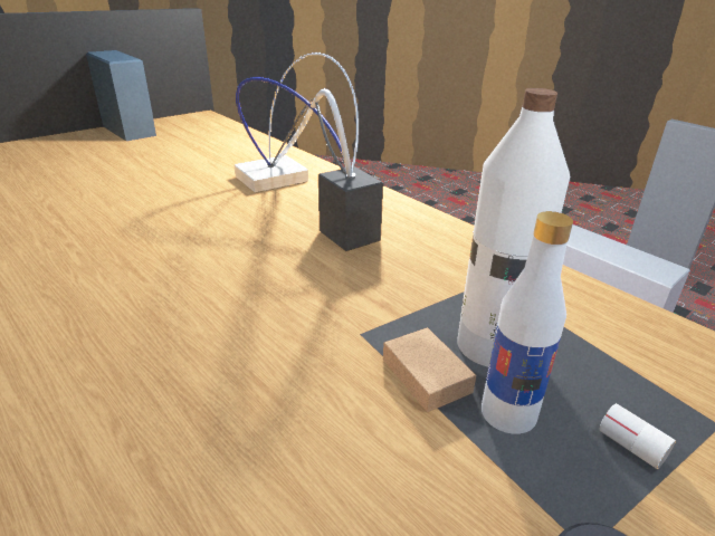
### If I'm looking through this camera, how far away is the bottle at (x=528, y=331)? Write numbers in words.
Forty-six centimetres

### how far between the battery at (x=637, y=436) and the box at (x=428, y=369)
Write numbers in words.
Twenty-two centimetres

### Along the viewing direction, how far away is the battery at (x=637, y=436)? Write numbers in words.
Forty-nine centimetres

